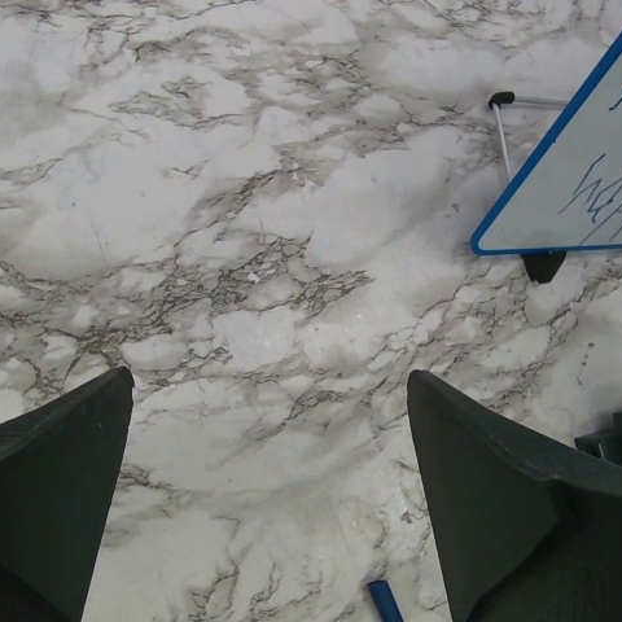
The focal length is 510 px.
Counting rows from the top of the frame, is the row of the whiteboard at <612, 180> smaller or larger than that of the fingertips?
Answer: smaller
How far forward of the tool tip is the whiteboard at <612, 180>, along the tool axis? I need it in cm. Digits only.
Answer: 22.0
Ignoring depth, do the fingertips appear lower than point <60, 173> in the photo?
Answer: yes
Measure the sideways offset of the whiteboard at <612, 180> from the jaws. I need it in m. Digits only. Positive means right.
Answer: +0.233
